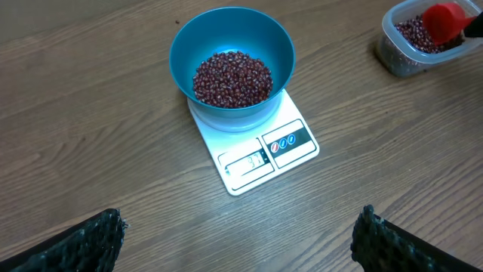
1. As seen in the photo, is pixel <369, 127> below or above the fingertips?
In the photo, pixel <369, 127> is above the fingertips.
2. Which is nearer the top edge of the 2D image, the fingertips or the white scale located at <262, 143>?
The white scale located at <262, 143> is closer to the top edge than the fingertips.
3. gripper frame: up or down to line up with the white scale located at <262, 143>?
To aim directly at the white scale located at <262, 143>, the end effector must shift, in its own frame, down.
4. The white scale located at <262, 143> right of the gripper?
yep
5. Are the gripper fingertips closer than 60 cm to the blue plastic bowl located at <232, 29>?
yep
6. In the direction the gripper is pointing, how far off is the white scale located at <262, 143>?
The white scale located at <262, 143> lies ahead of the gripper tips, along the gripper axis, by 0.253 m.
